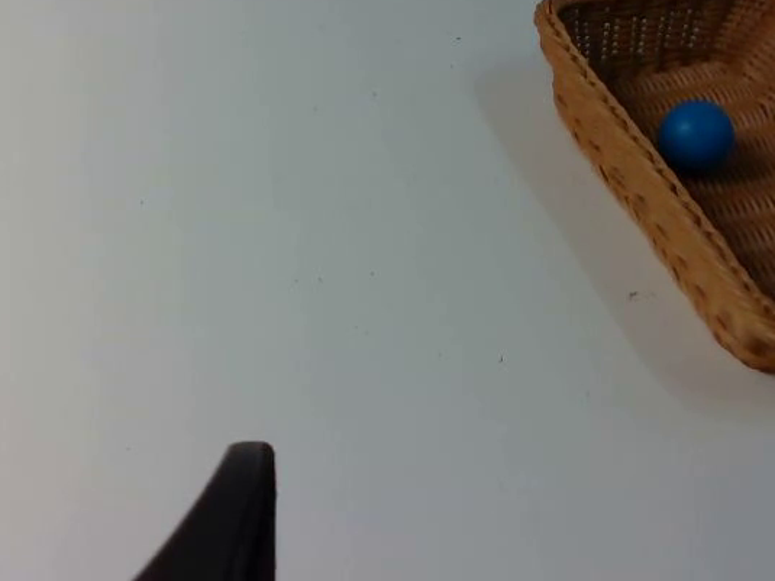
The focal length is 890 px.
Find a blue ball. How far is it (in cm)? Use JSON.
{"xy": [696, 139], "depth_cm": 54.4}
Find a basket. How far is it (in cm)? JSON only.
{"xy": [632, 48], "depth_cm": 62.6}
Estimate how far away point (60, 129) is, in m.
0.569
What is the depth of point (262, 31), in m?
0.660
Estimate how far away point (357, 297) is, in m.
0.498
